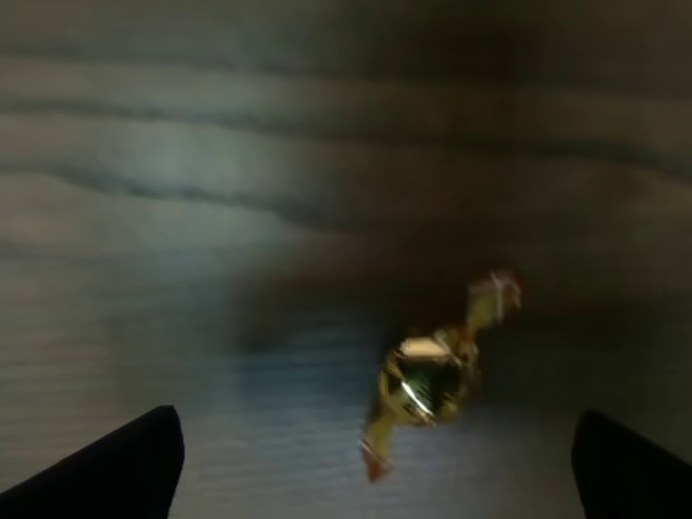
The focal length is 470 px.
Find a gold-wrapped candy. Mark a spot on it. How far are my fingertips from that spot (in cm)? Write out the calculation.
Where the fingertips would meet: at (383, 409), depth ~ 9.9 cm
Gold-wrapped candy: at (428, 378), depth ~ 10.9 cm
Ahead = object depth - fingertip depth = 10.9 - 9.9 = 1.0 cm
Right of the fingertips ~ 1.0 cm
Down from the fingertips ~ -0.4 cm
Straight-line distance = sqrt(ahead**2 + right**2 + down**2) = sqrt(1.0**2 + 1.0**2 + (-0.4)**2) = 1.5 cm
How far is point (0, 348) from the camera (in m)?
0.120
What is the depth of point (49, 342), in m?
0.119
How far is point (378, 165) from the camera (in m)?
0.110
